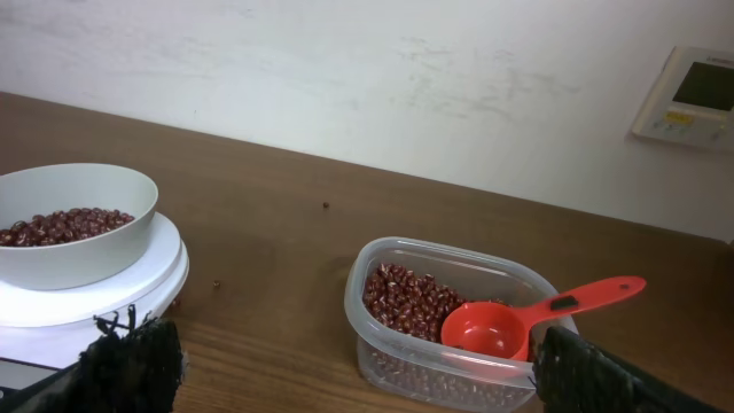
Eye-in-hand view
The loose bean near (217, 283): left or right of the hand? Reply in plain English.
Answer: The loose bean near (217, 283) lies to the gripper's left.
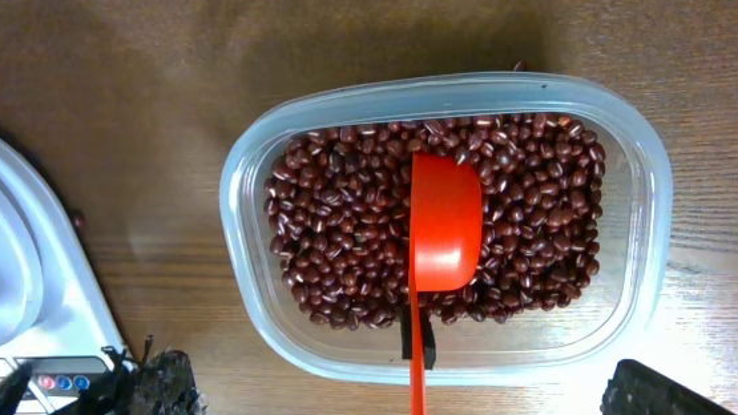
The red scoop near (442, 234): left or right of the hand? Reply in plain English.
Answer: The red scoop near (442, 234) lies to the gripper's right.
